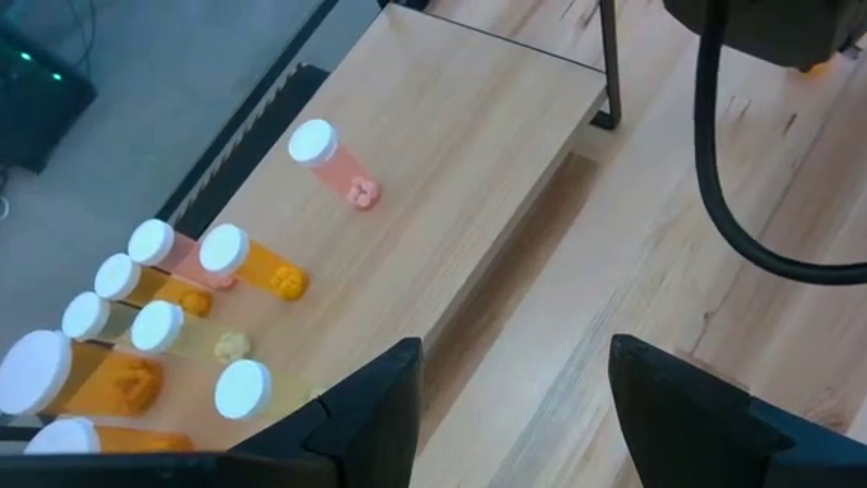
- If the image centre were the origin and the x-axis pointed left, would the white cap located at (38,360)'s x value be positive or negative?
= positive
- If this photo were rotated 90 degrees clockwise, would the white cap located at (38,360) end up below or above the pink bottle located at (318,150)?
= above
